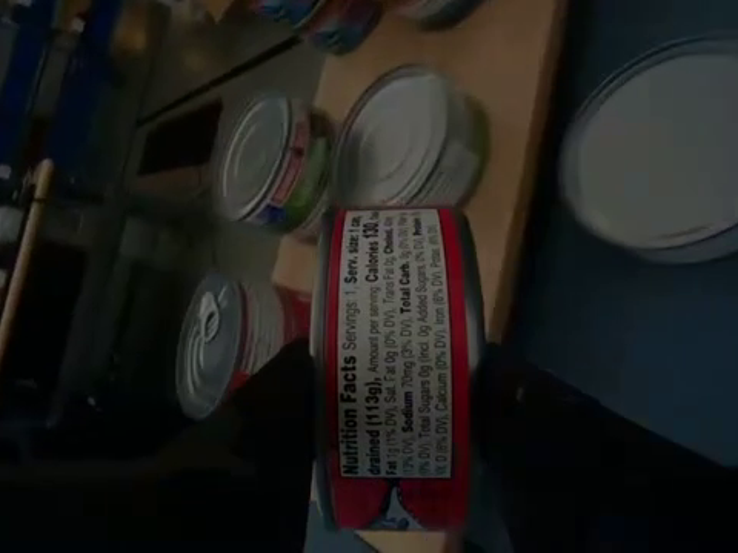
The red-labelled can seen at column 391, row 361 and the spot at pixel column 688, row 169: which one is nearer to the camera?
Should be the red-labelled can seen at column 391, row 361.

